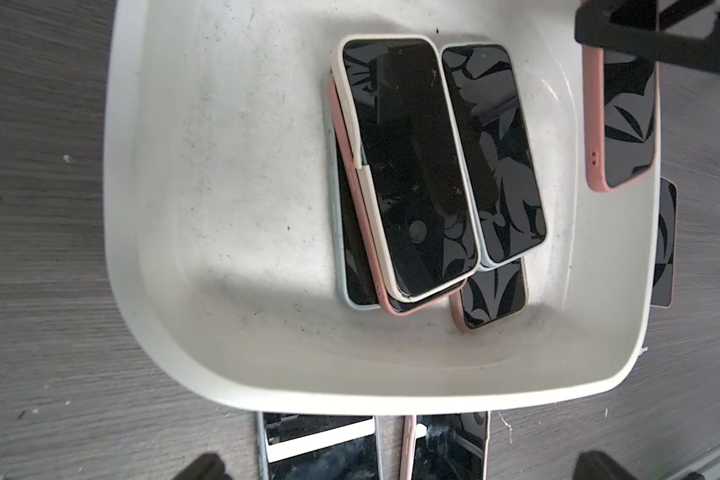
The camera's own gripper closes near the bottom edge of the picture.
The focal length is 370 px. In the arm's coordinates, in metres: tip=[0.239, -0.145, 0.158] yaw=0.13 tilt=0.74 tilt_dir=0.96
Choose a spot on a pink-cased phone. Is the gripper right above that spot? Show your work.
Pink-cased phone: at (332, 89)
Where the gripper would land: (307, 408)
Gap right in the picture: about 0.033 m
Gap up in the picture: about 0.157 m
Picture right, in the arm's axes = (cos(yaw), sin(yaw)) = (cos(0.13), sin(0.13)) = (0.992, 0.130)
Picture up, in the arm's axes = (-sin(yaw), cos(yaw)) = (-0.130, 0.992)
Move = gap right * picture right + gap up * picture up = 0.033 * (0.992, 0.130) + 0.157 * (-0.130, 0.992) = (0.012, 0.160) m
Goal = tip + move = (0.239, -0.145) + (0.012, 0.160) = (0.251, 0.015) m
Length of the move = sqrt(0.012^2 + 0.160^2) = 0.160 m
Lined up (within 0.02 m)? 0.160 >= 0.02, so no
